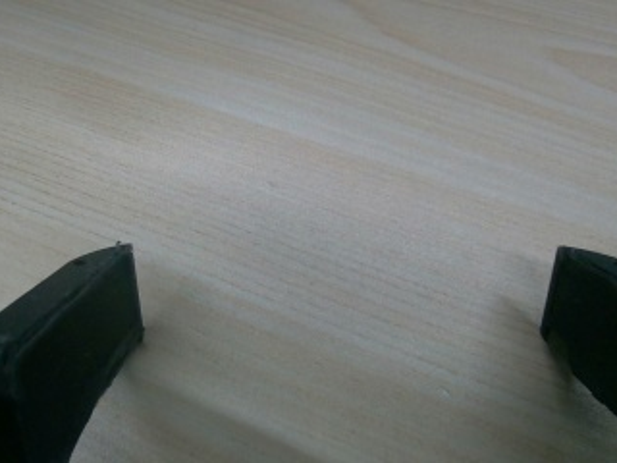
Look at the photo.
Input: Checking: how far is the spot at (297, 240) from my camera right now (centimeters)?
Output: 10.9
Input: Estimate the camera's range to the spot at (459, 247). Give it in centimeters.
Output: 10.8
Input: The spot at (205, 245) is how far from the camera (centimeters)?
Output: 10.7
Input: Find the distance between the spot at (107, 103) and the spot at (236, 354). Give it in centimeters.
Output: 8.9
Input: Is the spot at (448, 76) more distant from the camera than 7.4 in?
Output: No.
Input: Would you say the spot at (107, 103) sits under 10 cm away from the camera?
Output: No.
